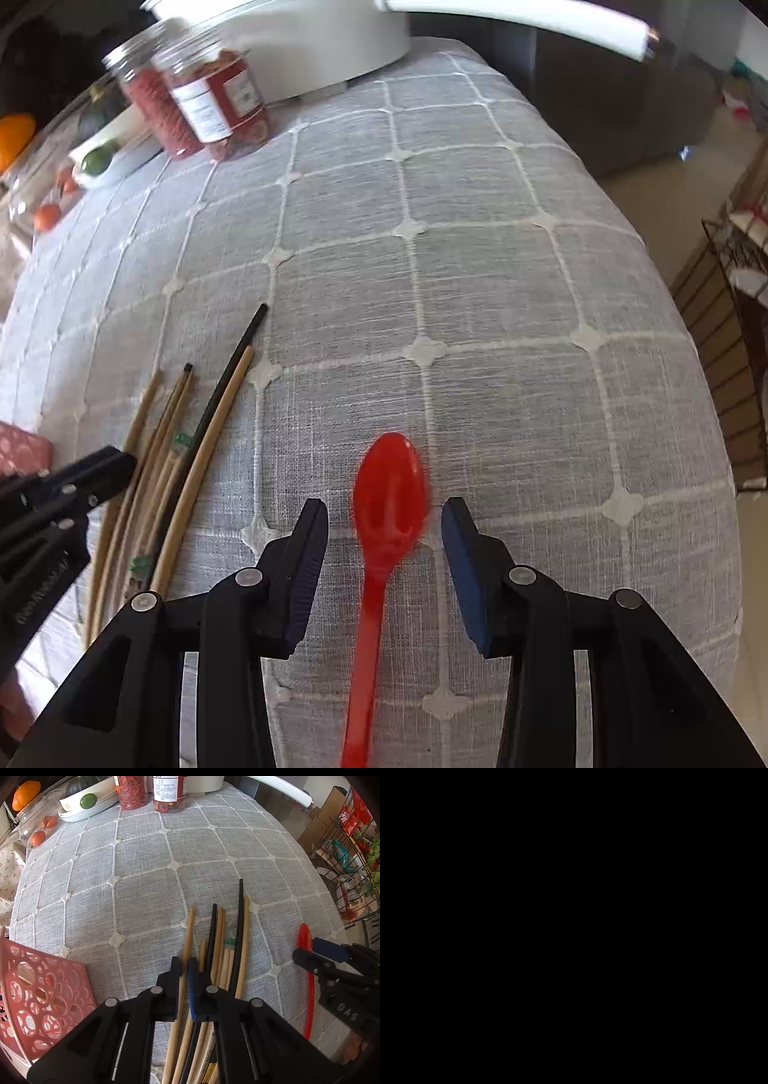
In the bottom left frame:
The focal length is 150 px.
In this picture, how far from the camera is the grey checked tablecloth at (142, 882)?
14.8 cm
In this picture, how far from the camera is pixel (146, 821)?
18.3 cm
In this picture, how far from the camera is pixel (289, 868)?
16.6 cm
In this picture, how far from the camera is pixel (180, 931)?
13.4 cm
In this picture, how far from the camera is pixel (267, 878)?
15.7 cm
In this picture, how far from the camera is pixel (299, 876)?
16.3 cm
